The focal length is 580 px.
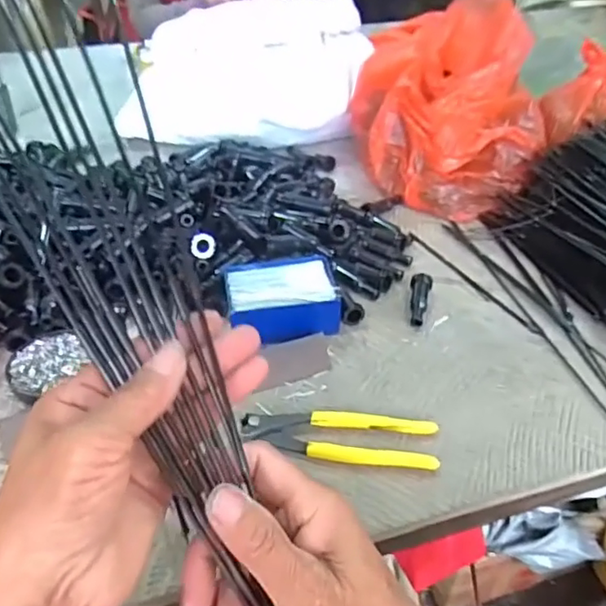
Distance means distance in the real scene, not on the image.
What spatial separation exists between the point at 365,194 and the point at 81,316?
1.387 ft

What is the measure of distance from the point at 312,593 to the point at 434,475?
0.844 ft

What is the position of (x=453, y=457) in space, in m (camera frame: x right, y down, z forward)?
(0.123, 0.127, 0.472)

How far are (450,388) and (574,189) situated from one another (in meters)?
0.353

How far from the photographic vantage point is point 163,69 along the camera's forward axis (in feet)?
3.000

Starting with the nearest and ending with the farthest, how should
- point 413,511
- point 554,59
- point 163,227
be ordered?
1. point 413,511
2. point 163,227
3. point 554,59

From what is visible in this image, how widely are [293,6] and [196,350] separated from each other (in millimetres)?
745

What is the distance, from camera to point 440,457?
0.471 metres

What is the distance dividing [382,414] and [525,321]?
21.3 cm

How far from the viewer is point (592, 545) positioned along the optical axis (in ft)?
3.284

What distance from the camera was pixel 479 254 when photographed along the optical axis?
0.714 meters

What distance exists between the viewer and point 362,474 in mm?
465

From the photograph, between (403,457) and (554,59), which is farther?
(554,59)

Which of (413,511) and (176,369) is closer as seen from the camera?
(176,369)

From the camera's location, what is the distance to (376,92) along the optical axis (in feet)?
2.821

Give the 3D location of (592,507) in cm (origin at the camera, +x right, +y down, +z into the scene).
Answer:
(55.0, 38.9, 107.9)

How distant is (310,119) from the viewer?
0.956 m

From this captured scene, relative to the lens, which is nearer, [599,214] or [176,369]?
[176,369]

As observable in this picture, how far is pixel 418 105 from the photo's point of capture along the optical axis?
808mm

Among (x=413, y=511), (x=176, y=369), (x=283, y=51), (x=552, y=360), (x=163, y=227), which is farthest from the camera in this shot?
(x=283, y=51)

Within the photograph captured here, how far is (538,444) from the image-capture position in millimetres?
487

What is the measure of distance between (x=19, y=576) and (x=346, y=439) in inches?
12.50

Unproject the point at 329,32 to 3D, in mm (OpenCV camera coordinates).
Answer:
(41, -406, 882)
